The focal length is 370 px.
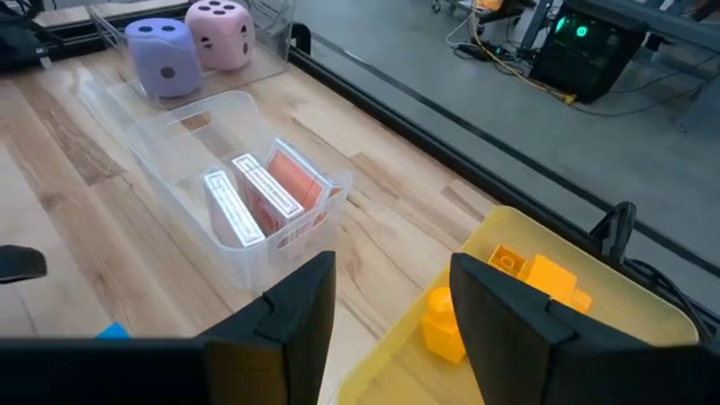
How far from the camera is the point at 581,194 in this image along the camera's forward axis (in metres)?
1.850

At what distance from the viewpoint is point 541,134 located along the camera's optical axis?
2.193m

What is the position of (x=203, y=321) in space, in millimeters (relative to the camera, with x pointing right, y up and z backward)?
(-136, -101, -316)

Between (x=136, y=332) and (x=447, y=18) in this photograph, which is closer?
(x=136, y=332)

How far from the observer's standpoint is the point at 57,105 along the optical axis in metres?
0.483

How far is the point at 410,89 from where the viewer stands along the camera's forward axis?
7.766ft

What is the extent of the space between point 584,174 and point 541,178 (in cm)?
27.7

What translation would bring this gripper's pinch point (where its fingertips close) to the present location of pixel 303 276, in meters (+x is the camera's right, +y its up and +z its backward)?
(-0.024, 0.002, 0.023)

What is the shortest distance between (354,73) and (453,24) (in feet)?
4.594

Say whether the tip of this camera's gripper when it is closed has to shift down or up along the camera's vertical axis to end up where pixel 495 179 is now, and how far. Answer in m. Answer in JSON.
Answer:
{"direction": "up", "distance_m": 0.051}

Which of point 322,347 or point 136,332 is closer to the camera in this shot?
point 322,347

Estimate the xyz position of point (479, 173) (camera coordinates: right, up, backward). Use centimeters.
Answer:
(15.5, 4.0, -47.3)

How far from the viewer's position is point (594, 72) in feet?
7.685

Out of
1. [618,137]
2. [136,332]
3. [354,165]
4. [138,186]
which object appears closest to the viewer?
[136,332]

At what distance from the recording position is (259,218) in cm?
35.6

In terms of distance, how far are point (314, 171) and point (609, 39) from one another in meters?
2.612

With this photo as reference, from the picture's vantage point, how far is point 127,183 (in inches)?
16.07

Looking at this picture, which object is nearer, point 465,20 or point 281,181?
point 281,181

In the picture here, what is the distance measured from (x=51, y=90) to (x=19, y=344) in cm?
63.4

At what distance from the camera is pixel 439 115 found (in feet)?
7.228

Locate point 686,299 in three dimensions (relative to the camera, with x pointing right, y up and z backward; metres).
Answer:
(0.324, -0.094, -0.360)

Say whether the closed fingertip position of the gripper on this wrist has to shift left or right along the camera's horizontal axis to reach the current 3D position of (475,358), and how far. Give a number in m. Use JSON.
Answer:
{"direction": "right", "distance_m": 0.017}

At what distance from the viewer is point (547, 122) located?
230.1 cm

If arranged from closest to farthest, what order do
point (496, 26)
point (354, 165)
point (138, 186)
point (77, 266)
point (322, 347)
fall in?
point (322, 347), point (77, 266), point (138, 186), point (354, 165), point (496, 26)

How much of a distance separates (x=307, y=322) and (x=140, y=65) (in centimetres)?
53.8

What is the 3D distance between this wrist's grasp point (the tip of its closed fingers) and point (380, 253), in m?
0.281

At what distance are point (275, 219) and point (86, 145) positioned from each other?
11.34 inches
